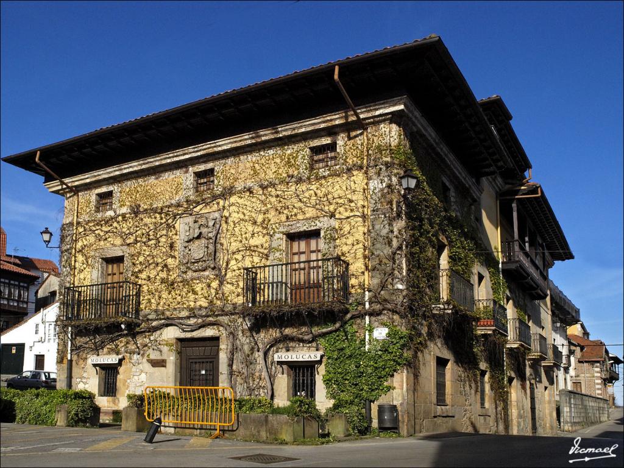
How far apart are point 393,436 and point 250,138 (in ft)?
28.8

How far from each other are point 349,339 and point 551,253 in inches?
989

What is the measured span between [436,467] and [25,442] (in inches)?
293

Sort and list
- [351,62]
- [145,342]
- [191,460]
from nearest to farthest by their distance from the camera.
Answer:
1. [191,460]
2. [351,62]
3. [145,342]

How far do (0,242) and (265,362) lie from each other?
44.6 metres

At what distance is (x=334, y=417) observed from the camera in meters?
14.4

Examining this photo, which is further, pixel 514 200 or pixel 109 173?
pixel 514 200

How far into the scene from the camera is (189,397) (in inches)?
577

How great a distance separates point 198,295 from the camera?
18.3 metres

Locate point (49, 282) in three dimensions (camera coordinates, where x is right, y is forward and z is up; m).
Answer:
(-22.31, 55.28, -4.11)

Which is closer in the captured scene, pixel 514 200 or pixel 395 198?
pixel 395 198

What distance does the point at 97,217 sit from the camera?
68.5ft

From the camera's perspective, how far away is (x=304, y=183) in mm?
17281

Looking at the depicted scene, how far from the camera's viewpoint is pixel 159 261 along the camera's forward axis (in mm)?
19203

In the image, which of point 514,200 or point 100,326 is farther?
point 514,200

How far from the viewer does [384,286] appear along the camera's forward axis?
15625mm

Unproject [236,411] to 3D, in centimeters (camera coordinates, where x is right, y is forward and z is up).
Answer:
(-164, 1421, -387)

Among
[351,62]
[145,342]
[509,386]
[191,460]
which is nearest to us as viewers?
[191,460]

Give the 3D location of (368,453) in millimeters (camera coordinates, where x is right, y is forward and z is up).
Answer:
(973, 11250, -3783)

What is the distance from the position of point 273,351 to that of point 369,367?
2.80 metres

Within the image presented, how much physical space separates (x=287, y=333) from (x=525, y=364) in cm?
1411

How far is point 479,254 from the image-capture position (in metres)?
22.2

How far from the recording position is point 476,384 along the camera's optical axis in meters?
20.0
